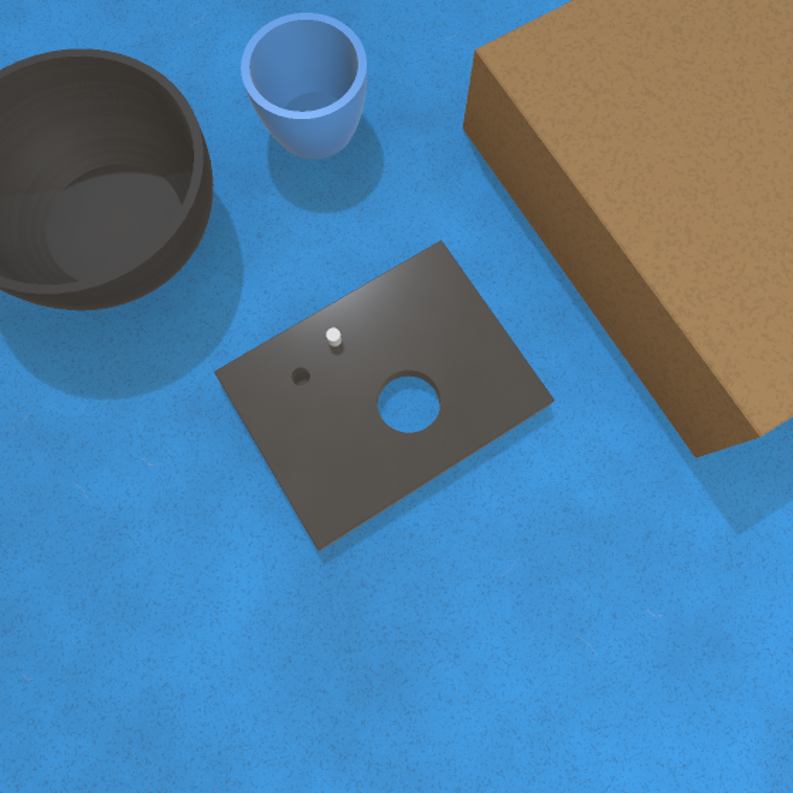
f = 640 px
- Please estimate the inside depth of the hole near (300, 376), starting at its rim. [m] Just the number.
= 0.007
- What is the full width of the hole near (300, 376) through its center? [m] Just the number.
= 0.008
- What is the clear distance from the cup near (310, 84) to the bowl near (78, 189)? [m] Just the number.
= 0.026
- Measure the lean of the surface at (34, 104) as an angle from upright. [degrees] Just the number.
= 11
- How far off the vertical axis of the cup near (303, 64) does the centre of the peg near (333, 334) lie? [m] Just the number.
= 0.120
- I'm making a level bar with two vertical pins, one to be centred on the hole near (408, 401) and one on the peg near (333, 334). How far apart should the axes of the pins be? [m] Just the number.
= 0.044
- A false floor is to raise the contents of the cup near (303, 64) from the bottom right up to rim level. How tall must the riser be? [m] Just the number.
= 0.039
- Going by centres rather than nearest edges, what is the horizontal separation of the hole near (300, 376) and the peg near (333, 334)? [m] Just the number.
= 0.023
